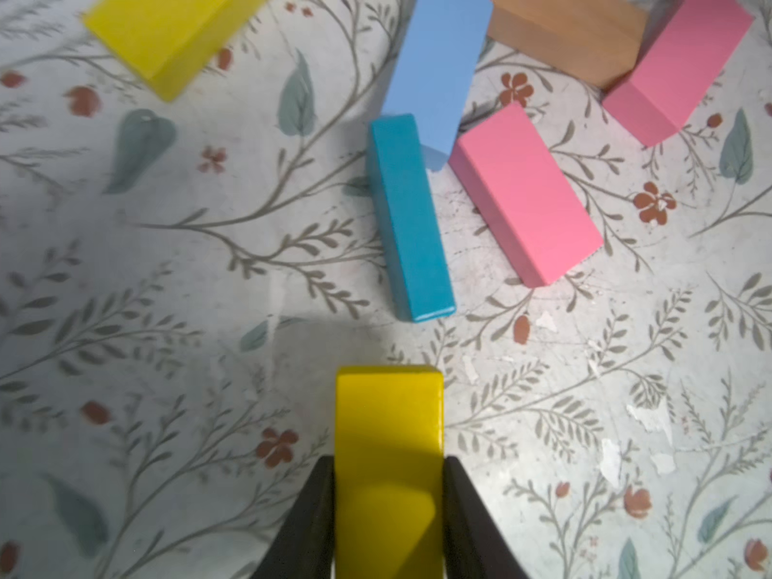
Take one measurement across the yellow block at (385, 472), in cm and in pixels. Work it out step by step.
Real size ≈ 2.7 cm
Edge pixels: (335, 472), (441, 472)
Size in the image = 441 - 335 = 106 px
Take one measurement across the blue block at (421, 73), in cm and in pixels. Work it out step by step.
Real size ≈ 2.8 cm
Edge pixels: (395, 66), (469, 87)
Size in the image = √((469 - 395)² + (87 - 66)²) = 77 px
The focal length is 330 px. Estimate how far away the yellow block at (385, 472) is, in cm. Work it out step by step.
Depth = focal length · real size / size in the image = 330 · 2.7 / 106 = 8.4 cm
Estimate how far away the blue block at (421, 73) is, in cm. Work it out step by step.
Depth = focal length · real size / size in the image = 330 · 2.8 / 77 = 12.0 cm
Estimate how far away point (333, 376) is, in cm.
12.1
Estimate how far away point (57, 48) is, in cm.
11.9
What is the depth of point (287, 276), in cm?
12.2
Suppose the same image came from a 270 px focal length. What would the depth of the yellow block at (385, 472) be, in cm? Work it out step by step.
Depth = focal length · real size / size in the image = 270 · 2.7 / 106 = 6.9 cm
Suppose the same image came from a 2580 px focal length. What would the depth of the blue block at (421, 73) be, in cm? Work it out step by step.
Depth = focal length · real size / size in the image = 2580 · 2.8 / 77 = 93.8 cm
